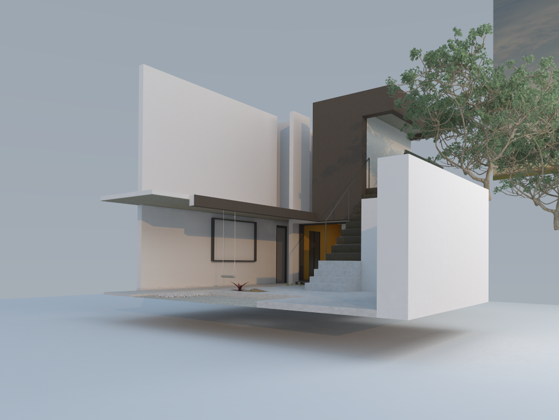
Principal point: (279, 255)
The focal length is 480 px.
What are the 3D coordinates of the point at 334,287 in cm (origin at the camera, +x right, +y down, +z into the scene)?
(131, 76, 1135)

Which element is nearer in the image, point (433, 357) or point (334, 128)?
point (433, 357)

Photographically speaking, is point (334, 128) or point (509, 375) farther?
point (334, 128)

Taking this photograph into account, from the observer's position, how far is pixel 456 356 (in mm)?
7478

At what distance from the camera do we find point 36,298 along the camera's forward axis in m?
18.2

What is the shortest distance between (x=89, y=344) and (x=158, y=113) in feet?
22.6

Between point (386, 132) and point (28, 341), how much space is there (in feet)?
38.9

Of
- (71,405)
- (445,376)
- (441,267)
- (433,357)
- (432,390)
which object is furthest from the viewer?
(441,267)

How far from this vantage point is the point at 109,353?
7536 millimetres

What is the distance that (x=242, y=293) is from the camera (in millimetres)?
10942

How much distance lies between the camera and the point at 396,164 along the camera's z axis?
22.8 ft

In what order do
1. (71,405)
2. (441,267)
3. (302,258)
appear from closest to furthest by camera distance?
(71,405), (441,267), (302,258)

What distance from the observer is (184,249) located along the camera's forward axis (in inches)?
530

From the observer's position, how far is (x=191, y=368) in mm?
6511

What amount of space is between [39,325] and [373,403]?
28.2 feet

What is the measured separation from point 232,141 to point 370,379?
1066 cm

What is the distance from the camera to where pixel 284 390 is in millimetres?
5443

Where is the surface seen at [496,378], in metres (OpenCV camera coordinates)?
(2.75, 1.55, 6.11)

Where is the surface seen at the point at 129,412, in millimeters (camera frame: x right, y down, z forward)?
(-1443, 1503, 4640)

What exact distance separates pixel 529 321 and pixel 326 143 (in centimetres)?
763

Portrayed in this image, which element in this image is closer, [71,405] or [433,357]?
[71,405]

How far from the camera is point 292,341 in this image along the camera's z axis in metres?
8.80

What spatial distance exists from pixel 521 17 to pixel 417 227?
21243mm
